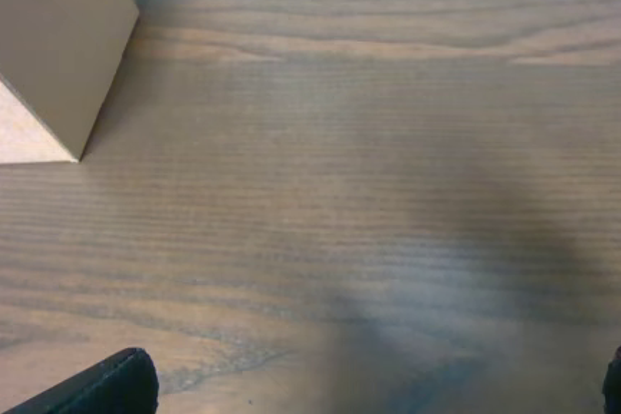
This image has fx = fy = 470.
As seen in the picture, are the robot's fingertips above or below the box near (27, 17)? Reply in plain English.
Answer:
In the picture, the robot's fingertips are below the box near (27, 17).
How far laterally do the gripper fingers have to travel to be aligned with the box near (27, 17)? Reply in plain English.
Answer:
6.4 inches to the left to line up with the box.
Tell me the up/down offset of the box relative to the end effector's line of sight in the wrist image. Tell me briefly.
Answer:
Estimate: 2.6 inches up.
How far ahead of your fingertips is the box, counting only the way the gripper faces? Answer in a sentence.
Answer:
That'd be 6.2 inches.
